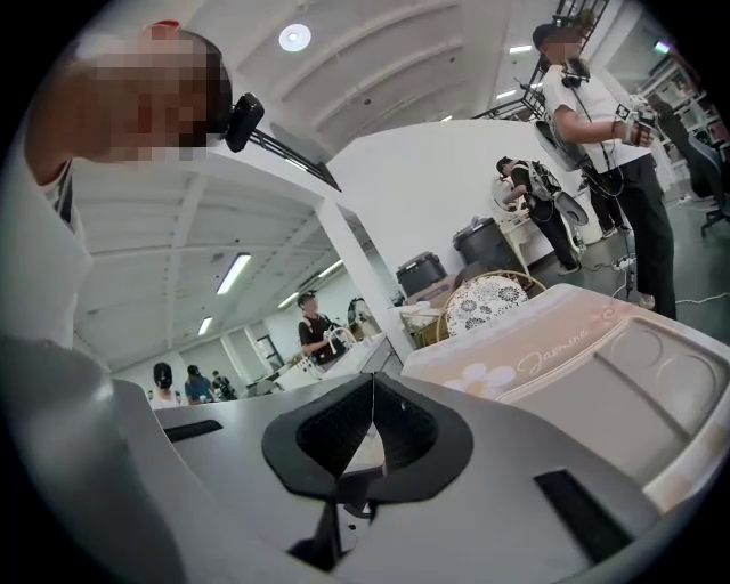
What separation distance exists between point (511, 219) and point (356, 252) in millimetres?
2350

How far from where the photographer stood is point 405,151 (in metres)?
2.414

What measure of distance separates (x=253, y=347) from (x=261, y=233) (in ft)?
12.022

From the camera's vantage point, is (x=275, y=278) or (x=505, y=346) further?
(x=275, y=278)

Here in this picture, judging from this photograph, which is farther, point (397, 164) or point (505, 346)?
point (397, 164)

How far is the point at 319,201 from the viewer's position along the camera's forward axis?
2042 mm

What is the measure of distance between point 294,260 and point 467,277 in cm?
352.8

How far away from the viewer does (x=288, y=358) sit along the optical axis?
15.920 feet

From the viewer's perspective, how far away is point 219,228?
165.9 centimetres

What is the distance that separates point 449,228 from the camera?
241.7cm

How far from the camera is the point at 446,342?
0.553m

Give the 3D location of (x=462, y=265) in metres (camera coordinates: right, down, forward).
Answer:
(1.420, -0.384, 2.428)

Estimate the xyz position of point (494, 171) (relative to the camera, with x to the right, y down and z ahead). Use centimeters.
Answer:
(193.6, -184.0, 200.1)

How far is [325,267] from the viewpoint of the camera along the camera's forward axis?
15.376 ft

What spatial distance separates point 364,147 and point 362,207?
3.865ft

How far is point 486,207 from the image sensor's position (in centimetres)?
215.8

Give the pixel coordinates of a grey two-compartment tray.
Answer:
(639, 366)

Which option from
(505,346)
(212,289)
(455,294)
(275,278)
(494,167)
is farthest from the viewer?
(275,278)
